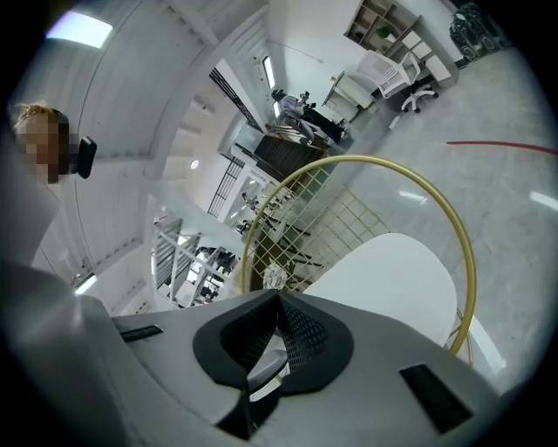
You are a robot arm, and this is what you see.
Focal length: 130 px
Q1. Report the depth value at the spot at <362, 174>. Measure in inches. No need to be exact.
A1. About 53 inches

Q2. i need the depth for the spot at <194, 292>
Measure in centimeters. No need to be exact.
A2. About 174 centimeters

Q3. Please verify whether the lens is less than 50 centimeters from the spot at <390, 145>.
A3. No

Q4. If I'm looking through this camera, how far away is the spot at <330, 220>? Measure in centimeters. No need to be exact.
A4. About 152 centimeters

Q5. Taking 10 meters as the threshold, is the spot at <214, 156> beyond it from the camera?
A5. No

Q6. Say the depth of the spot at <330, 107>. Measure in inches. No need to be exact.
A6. About 87 inches

